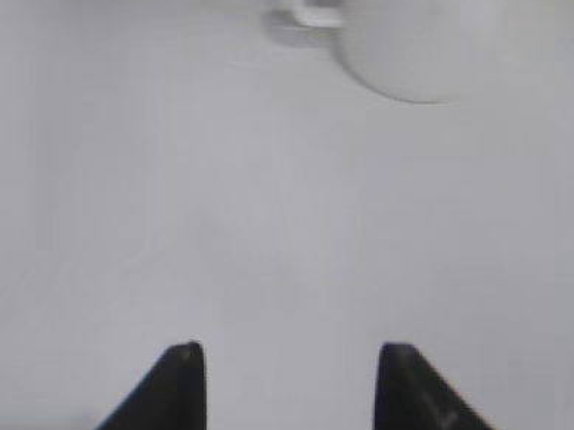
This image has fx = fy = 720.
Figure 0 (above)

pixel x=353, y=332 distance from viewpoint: 31.4 cm
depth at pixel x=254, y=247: 33.8 cm
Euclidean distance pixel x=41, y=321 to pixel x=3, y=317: 1.7 cm
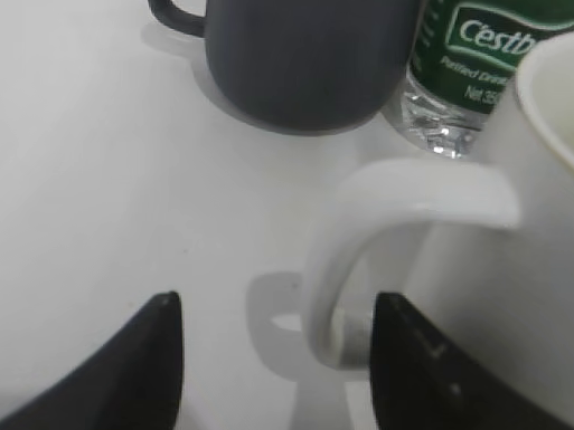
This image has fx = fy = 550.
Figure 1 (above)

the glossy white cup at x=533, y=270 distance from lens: 9.6 cm
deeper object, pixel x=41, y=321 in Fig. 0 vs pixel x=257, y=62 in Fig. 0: pixel x=257, y=62 in Fig. 0
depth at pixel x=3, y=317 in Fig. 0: 31.0 cm
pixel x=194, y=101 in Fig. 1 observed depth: 24.1 cm
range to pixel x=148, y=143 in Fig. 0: 37.3 cm
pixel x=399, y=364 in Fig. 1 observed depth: 10.1 cm
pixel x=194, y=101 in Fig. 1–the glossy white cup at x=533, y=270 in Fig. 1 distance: 17.7 cm
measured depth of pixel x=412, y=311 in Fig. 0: 32.2 cm
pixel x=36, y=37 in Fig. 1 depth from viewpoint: 26.7 cm
